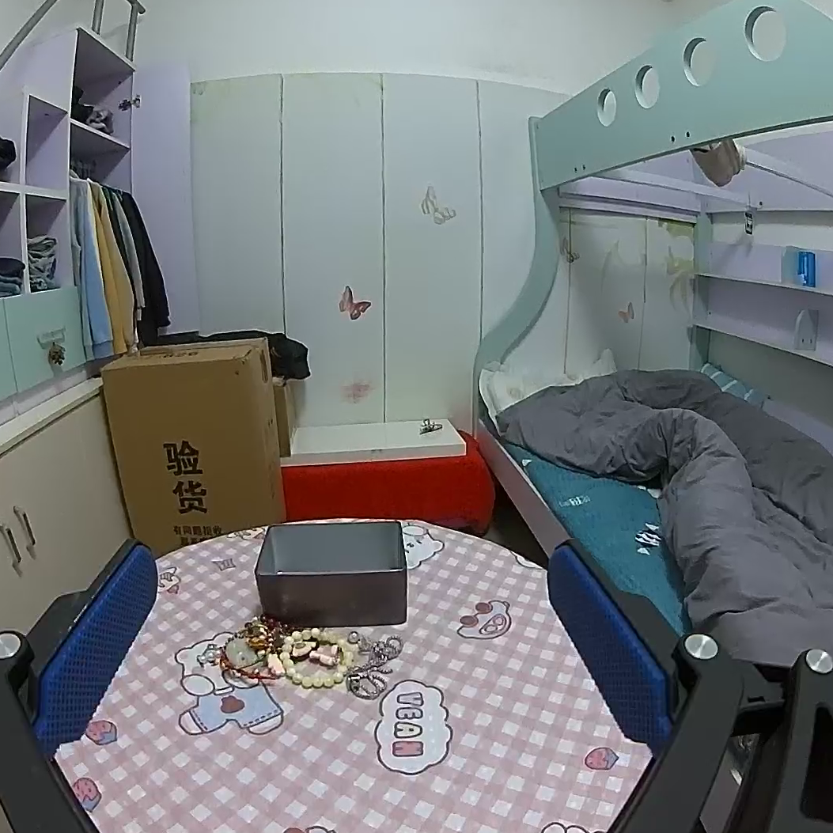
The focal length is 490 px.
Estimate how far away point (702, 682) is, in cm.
5.1
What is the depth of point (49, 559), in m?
0.940
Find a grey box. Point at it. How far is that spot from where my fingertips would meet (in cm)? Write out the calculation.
Where the fingertips would meet: at (354, 542), depth ~ 12.9 cm
Grey box: at (327, 576), depth ~ 43.5 cm
Forward = object depth - fingertip depth = 43.5 - 12.9 = 30.6 cm
Right of the fingertips ~ -2.2 cm
Down from the fingertips ~ 11.9 cm
Straight-line distance = sqrt(forward**2 + right**2 + down**2) = sqrt(30.6**2 + (-2.2)**2 + 11.9**2) = 32.9 cm
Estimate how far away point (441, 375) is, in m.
2.003
